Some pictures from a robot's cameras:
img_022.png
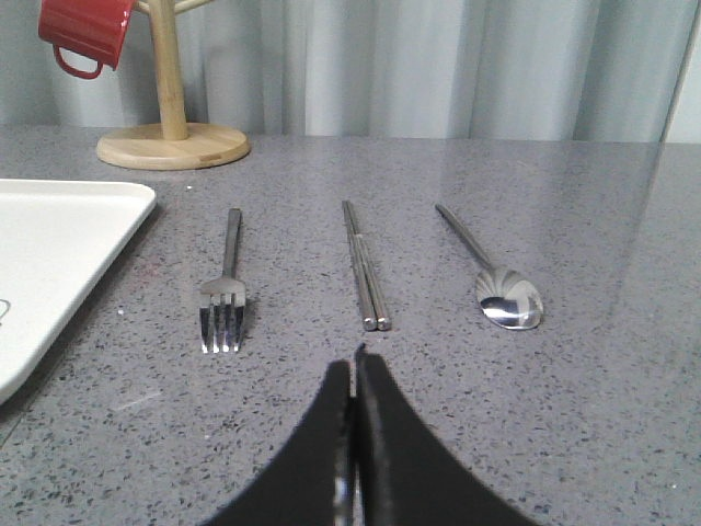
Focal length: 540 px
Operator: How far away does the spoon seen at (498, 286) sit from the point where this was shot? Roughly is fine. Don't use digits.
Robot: Thirty-two centimetres
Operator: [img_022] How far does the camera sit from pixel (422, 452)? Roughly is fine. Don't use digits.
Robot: Eight centimetres
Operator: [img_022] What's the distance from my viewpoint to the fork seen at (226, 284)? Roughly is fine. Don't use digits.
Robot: Thirty centimetres
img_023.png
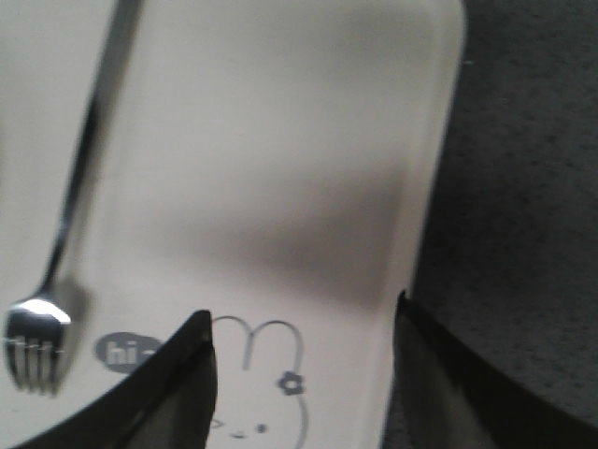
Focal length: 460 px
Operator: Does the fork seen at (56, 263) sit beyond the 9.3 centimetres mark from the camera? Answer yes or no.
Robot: Yes
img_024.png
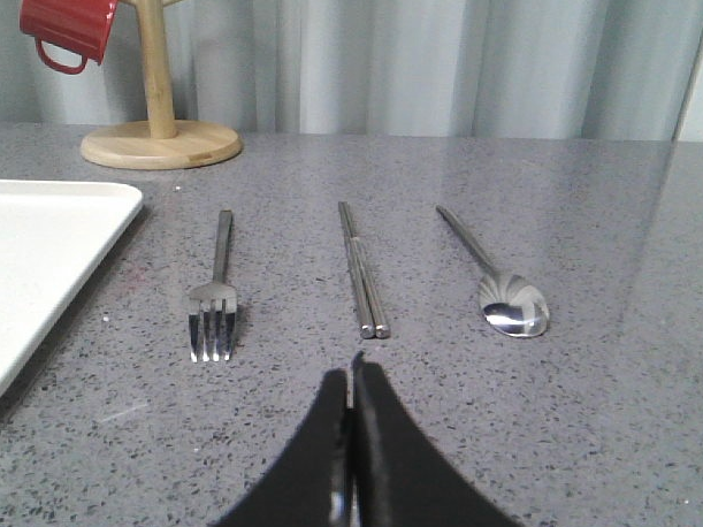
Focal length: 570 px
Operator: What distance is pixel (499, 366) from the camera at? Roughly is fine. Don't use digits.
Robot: Twenty-seven centimetres
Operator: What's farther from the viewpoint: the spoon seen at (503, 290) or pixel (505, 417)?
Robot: The spoon seen at (503, 290)
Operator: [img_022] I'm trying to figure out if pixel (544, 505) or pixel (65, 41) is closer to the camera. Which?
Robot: Pixel (544, 505)
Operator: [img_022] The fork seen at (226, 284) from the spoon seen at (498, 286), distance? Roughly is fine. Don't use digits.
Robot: Sixteen centimetres
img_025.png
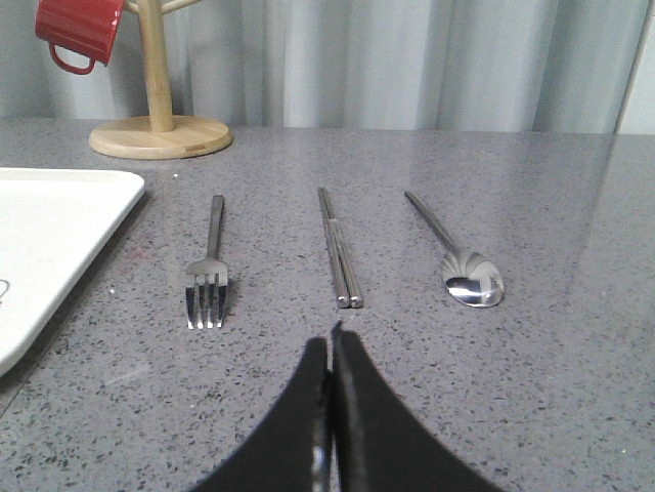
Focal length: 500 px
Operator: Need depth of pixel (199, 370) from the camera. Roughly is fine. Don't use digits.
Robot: Twenty-four centimetres
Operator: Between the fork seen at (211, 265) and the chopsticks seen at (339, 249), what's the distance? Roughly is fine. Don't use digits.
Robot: Nine centimetres
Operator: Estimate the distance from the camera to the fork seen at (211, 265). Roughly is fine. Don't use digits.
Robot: Thirty-one centimetres
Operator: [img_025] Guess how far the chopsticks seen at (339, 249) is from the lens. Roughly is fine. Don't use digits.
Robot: Thirty-five centimetres
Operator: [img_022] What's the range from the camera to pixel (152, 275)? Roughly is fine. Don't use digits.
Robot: Thirty-three centimetres
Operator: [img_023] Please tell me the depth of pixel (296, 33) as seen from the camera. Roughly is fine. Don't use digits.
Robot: Nineteen centimetres
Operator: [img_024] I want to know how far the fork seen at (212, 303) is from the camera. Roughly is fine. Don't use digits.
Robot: Twenty-nine centimetres
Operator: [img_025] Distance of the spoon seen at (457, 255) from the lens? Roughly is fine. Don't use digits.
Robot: Thirty-four centimetres
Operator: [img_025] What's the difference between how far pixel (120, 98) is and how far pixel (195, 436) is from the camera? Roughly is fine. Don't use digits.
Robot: Forty-three centimetres
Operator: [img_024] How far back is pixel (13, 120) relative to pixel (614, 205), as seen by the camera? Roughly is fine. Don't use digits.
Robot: Eighteen centimetres
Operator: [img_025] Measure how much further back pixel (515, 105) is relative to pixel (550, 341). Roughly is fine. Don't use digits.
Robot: Thirty-nine centimetres
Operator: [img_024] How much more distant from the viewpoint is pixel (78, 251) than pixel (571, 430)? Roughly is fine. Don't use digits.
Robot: Twelve centimetres
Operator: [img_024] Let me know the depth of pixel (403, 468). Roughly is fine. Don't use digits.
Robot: Eight centimetres
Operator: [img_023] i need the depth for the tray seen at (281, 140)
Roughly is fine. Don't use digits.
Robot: Twenty centimetres
